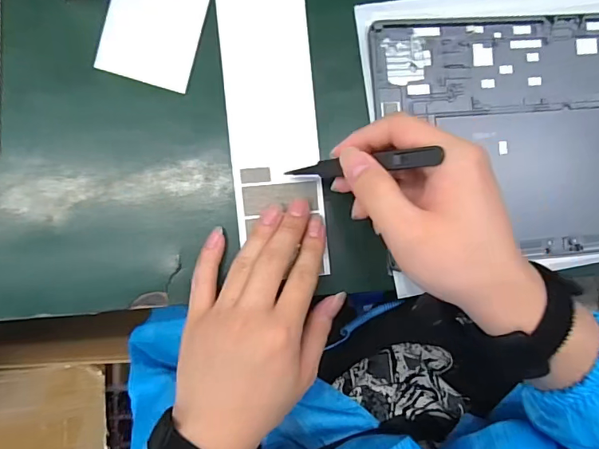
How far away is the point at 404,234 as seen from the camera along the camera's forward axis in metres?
0.216

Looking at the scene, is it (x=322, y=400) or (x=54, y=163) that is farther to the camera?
(x=322, y=400)

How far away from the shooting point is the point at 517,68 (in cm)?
30.5

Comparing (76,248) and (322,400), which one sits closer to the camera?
(76,248)

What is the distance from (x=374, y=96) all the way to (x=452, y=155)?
0.353 ft

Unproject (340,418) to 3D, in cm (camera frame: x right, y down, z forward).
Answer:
(3.8, 16.7, 37.0)

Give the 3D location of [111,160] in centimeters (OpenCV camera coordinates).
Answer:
(-11.8, -4.0, 31.2)

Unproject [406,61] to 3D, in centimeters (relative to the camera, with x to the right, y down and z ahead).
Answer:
(7.6, -11.0, 30.4)

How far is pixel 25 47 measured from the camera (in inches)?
12.47

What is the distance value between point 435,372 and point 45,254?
322 millimetres

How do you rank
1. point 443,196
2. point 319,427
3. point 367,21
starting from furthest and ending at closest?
point 319,427 > point 367,21 > point 443,196

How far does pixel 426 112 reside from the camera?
11.91 inches

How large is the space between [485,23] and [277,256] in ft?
0.703

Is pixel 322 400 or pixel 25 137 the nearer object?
pixel 25 137

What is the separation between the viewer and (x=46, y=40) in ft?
1.034

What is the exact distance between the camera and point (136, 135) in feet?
1.025

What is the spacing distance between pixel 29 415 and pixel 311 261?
0.701 m

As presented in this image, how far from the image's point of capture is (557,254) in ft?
0.972

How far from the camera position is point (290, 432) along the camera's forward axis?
368 mm

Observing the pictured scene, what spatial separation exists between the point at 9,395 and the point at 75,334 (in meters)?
0.129

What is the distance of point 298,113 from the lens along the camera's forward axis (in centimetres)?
31.0

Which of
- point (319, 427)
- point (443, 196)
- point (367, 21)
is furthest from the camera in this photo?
point (319, 427)

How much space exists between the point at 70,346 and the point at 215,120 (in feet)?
2.002
